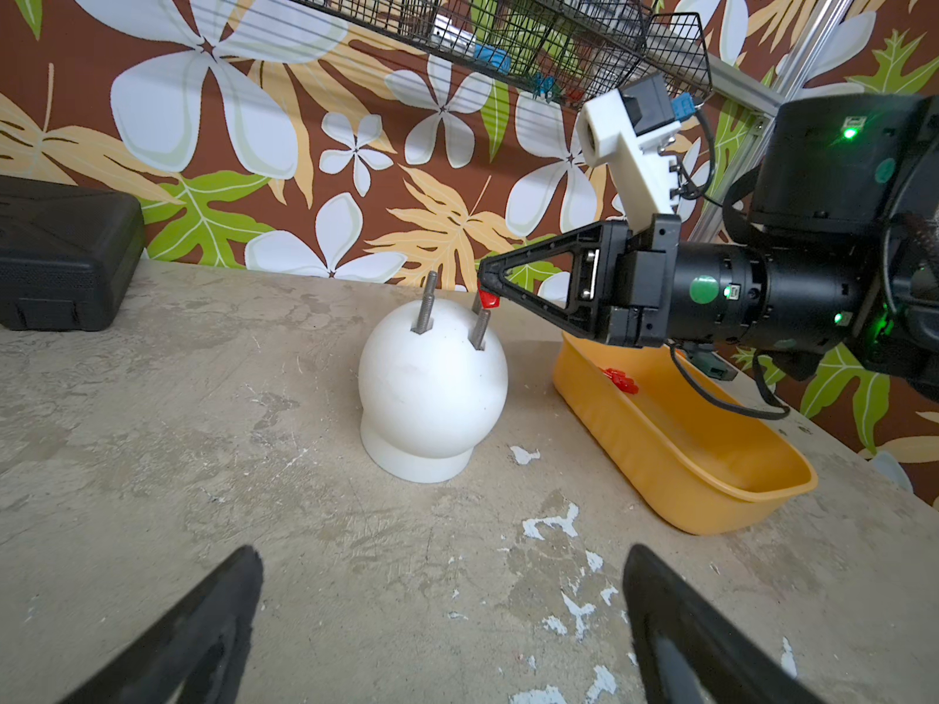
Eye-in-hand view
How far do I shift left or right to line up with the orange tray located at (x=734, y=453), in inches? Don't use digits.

Right: twelve inches

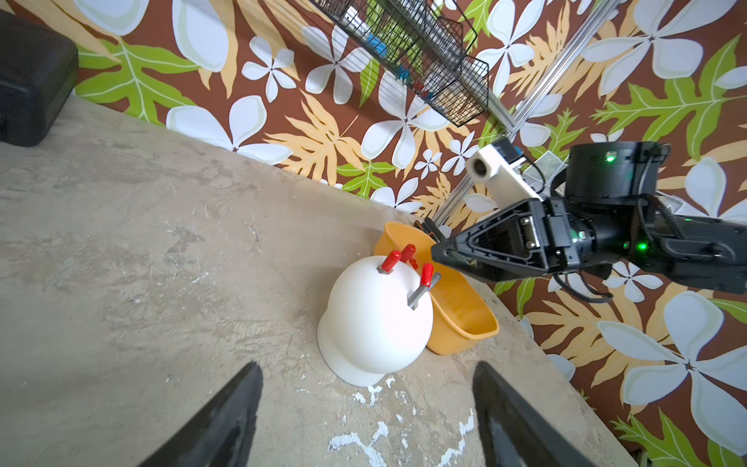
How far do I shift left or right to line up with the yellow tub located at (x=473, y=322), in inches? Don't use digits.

Right: seven inches

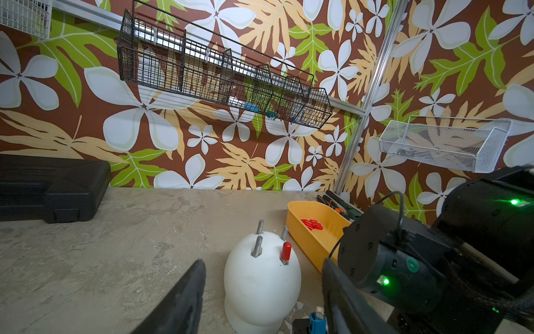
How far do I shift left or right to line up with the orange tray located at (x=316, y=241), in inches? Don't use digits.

Right: four inches

